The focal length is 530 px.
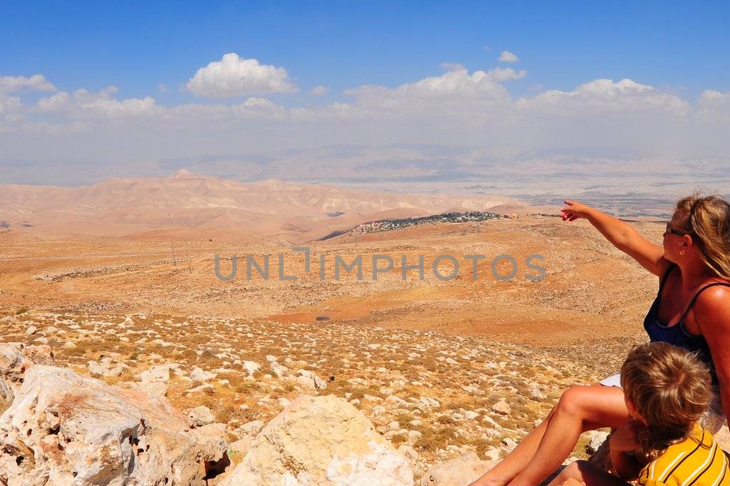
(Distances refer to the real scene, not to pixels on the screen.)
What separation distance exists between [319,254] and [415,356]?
26.7 meters

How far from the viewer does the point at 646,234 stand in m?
44.2

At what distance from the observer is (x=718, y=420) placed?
3.87 metres

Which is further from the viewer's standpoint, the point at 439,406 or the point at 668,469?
the point at 439,406

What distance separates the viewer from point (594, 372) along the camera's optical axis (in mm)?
15602

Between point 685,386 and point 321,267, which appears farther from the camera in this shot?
point 321,267

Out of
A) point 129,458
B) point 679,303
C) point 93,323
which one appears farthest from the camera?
point 93,323

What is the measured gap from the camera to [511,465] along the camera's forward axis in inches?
162

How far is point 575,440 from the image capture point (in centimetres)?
365

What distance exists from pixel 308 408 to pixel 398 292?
88.0 ft

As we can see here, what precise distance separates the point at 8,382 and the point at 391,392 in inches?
253

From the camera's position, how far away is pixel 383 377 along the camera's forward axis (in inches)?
453

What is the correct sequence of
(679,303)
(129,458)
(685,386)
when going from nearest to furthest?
(685,386) < (679,303) < (129,458)

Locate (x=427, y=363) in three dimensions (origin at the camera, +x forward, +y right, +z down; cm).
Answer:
(1322, 159, 306)

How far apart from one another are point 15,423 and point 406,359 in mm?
9737

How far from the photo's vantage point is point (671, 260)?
3793mm

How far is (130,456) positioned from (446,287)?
92.4 ft

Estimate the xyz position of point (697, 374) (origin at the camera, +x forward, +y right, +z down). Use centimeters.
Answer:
(275, 177, 70)

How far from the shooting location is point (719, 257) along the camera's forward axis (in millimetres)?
3382

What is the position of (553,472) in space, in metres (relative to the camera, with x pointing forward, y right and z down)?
(4.26, 1.56, 1.90)

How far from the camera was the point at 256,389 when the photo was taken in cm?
941

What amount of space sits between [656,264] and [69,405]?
500 centimetres

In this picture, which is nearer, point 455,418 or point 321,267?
point 455,418
